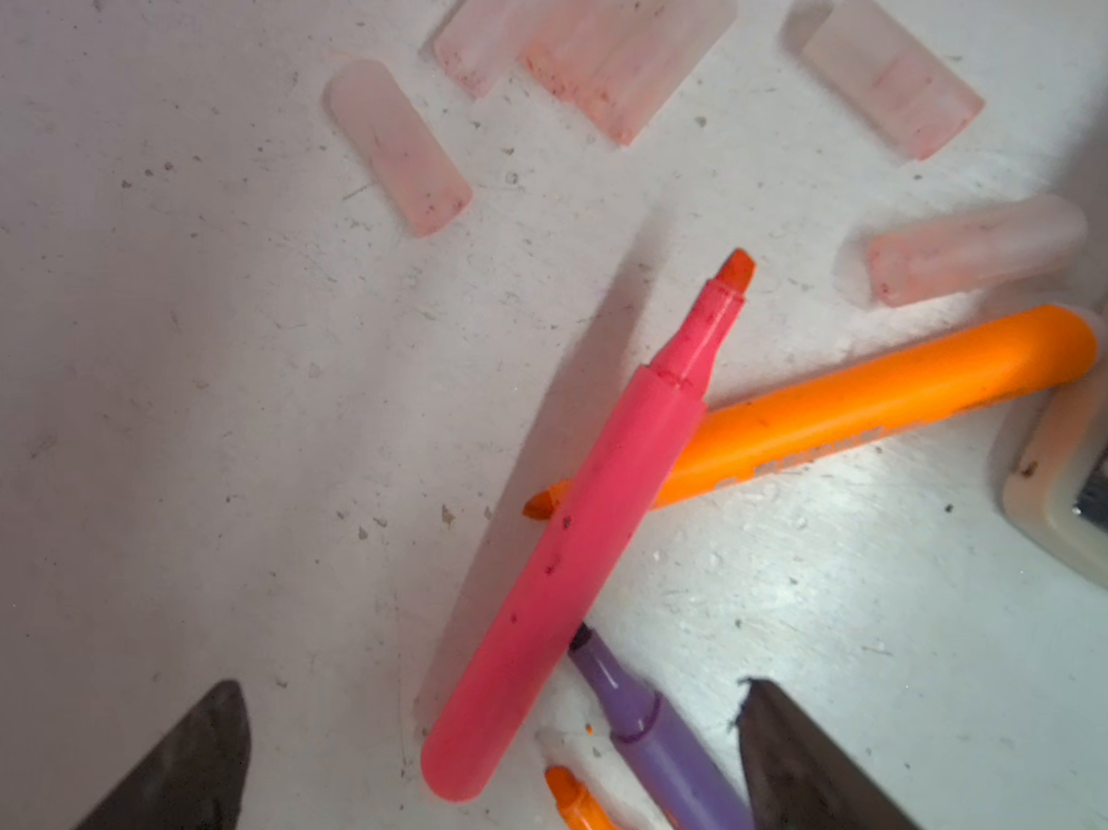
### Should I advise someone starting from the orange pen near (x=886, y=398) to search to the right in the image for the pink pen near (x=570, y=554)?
No.

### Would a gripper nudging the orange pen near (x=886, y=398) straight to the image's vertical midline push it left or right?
Left.

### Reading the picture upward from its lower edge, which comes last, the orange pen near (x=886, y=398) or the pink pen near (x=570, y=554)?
The orange pen.

